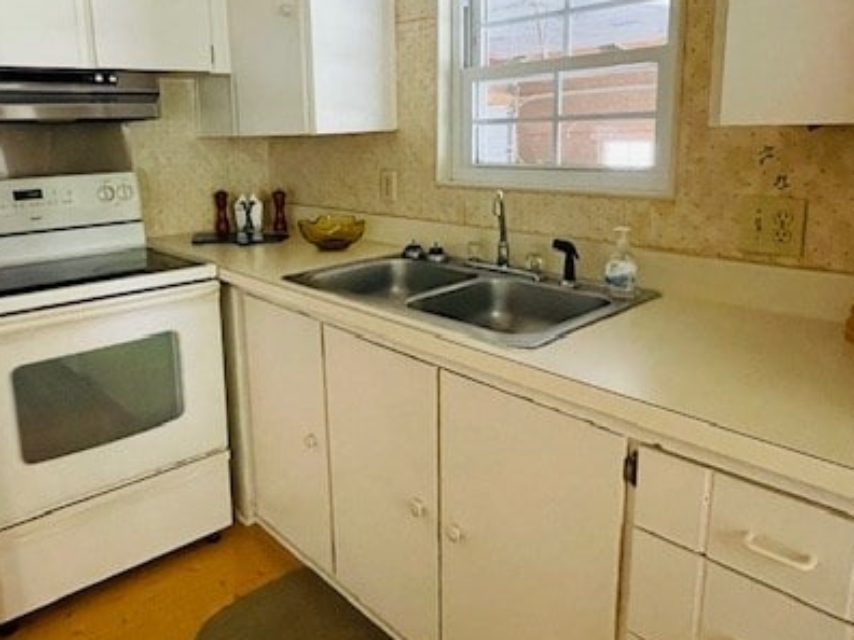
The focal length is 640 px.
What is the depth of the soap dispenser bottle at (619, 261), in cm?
154.6
